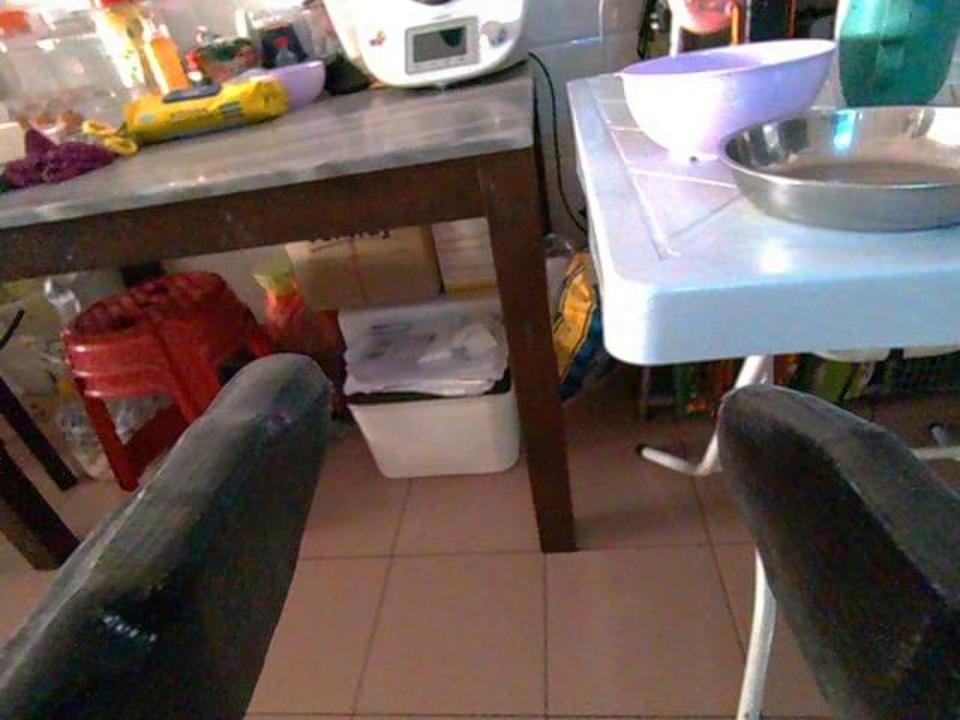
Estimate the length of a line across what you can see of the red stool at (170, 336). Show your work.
Actual size ≈ 33.2 cm
Opposite edges: (90, 419), (224, 283)
Apparent size = √((224 - 90)² + (419 - 283)²) = 191 px
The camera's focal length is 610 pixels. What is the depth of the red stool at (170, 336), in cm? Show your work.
Depth = focal length × actual size / apparent size = 610 × 33.2 / 191 = 106.0 cm
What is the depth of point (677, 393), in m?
1.194
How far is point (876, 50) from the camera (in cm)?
42.2
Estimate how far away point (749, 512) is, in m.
0.092
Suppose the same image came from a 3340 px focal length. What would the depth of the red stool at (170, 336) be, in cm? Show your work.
Depth = focal length × actual size / apparent size = 3340 × 33.2 / 191 = 580.6 cm
